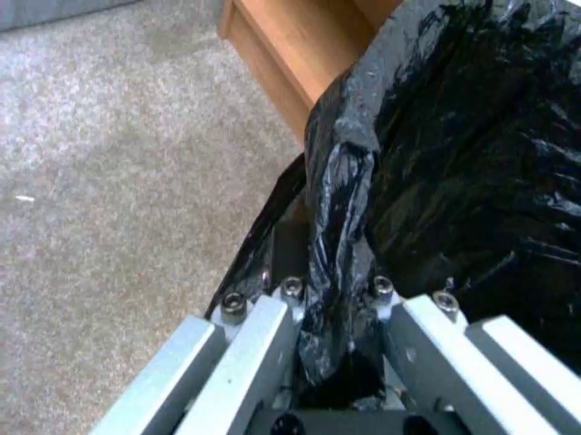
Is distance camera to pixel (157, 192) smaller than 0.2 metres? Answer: no
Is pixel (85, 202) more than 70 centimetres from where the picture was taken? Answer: no
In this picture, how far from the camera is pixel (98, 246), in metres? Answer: roughly 0.294 metres
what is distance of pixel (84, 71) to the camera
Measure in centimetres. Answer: roughly 35.7 centimetres
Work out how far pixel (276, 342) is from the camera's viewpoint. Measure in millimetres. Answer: roughly 84 millimetres
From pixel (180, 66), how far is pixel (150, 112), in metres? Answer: roughly 0.084 metres
